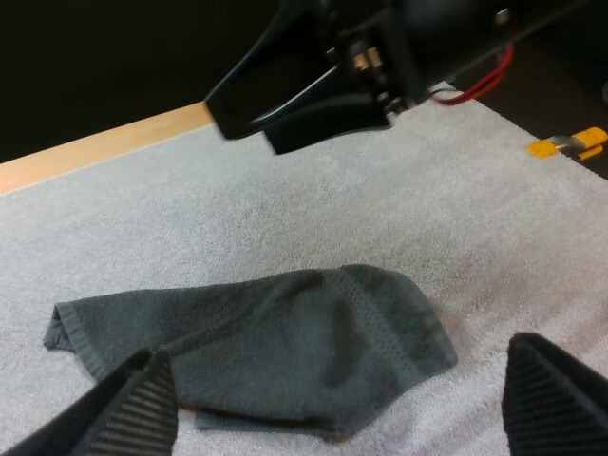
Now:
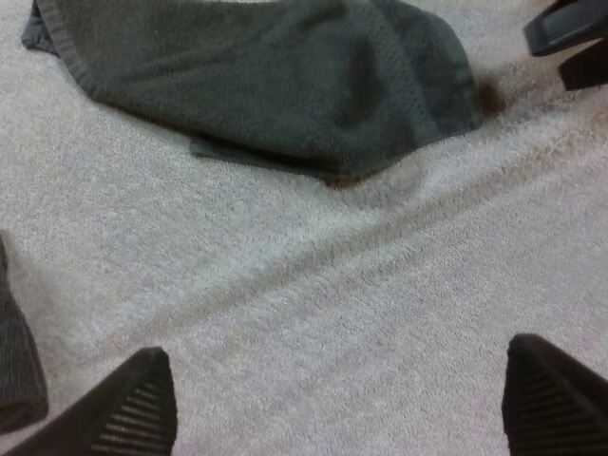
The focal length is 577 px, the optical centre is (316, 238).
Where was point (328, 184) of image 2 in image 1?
[326, 440]
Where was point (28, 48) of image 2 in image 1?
[48, 349]
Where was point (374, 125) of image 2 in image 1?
[361, 377]
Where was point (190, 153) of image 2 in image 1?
[195, 428]
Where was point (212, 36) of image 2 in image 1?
[210, 317]
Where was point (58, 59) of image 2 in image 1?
[75, 355]
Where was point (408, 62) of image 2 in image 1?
[382, 315]
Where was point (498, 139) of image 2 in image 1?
[475, 373]
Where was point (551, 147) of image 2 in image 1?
hidden
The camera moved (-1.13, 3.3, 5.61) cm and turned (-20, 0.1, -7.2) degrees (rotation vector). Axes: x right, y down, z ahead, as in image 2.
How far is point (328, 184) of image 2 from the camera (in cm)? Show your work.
In image 1: (326, 440)
Lens distortion: small
Corrected for the turn = (326, 440) rotated by (20, -0.1, 7.2) degrees = (313, 231)
Parallax in y = 231 - 184 = 47 px
Pixels from centre = 231 - 238 = -7 px
Depth = (focal length * move down - pixels from centre * move ahead) / parallax = (577 * 3.3 - (-7) * 5.61) / 47 = (1904.1 - (-39.27)) / 47 = 1943.37 / 47 = 41.3 cm
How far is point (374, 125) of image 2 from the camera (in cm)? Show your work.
In image 1: (361, 377)
Lens distortion: small
Corrected for the turn = (361, 377) rotated by (20, -0.1, 7.2) degrees = (354, 178)
Parallax in y = 178 - 125 = 53 px
Pixels from centre = 178 - 238 = -60 px
Depth = (focal length * move down - pixels from centre * move ahead) / parallax = (577 * 3.3 - (-60) * 5.61) / 53 = (1904.1 - (-336.6)) / 53 = 2240.7 / 53 = 42.3 cm
